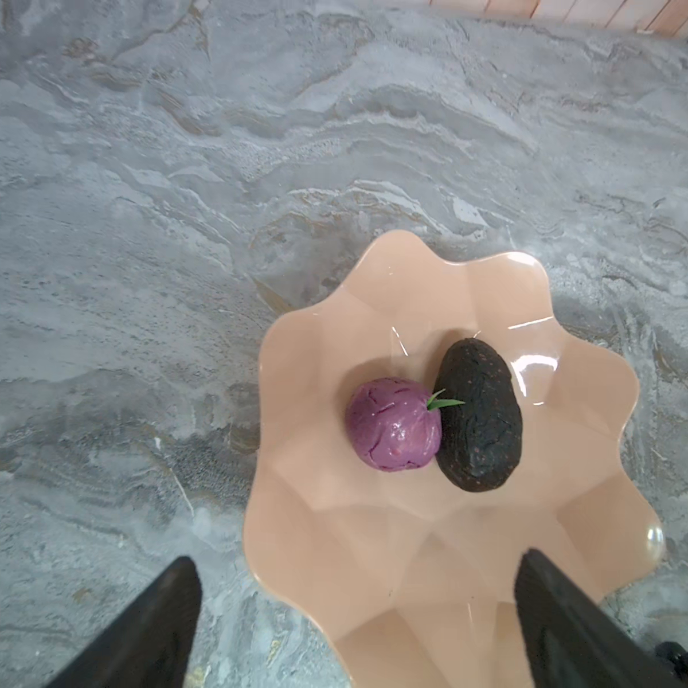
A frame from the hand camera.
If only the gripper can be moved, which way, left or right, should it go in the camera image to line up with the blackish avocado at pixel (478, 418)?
Right

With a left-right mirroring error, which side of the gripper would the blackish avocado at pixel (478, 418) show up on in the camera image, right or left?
Left

